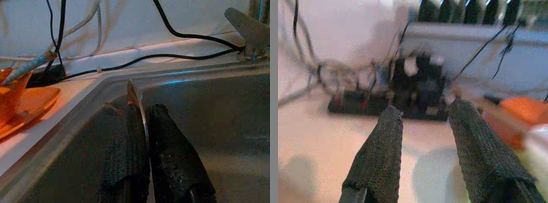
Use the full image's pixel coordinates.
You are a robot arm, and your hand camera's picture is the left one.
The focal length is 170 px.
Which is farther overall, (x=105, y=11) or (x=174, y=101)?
(x=105, y=11)

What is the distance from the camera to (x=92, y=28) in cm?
36.6

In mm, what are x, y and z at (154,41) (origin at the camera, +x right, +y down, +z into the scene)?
(41, -120, 349)

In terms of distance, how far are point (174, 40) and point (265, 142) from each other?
24.1 cm

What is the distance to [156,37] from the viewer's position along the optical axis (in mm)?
344

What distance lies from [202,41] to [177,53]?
0.05 metres

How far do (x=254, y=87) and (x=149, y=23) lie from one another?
21.4cm

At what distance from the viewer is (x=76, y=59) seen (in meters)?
0.41

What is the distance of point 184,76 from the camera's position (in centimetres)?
27.5

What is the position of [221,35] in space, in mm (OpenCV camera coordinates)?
(157, -117, 305)

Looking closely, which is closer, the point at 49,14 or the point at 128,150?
the point at 128,150

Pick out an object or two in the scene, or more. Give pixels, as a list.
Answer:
- thin metal utensil [135,92]

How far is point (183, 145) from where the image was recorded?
64mm

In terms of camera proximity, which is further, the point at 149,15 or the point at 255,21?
the point at 149,15

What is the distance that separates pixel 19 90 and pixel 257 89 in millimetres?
331

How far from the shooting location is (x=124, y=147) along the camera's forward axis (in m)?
0.06

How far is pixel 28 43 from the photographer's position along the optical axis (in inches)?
16.87

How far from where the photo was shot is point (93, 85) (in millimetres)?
328
